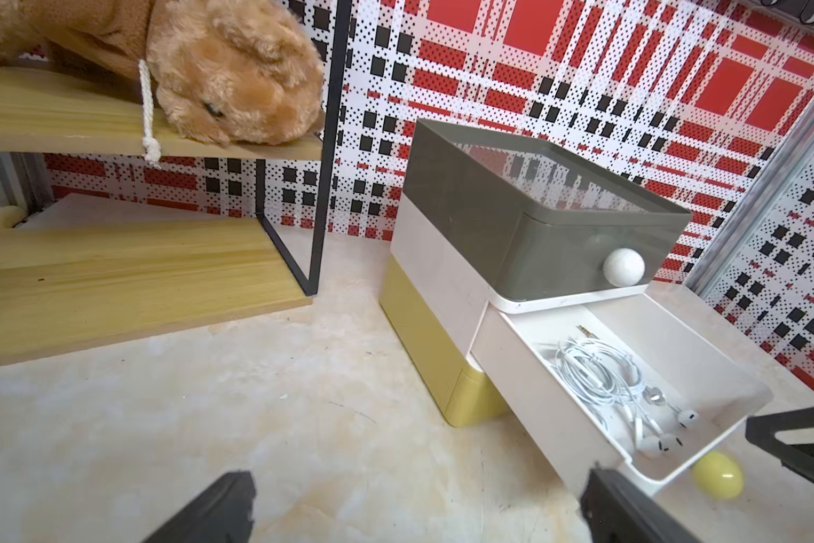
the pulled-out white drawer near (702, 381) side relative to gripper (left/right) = right
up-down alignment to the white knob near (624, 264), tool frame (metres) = down 0.024
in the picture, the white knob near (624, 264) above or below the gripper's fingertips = above
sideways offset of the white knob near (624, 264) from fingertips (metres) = right 0.160
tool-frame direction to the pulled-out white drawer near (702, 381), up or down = down
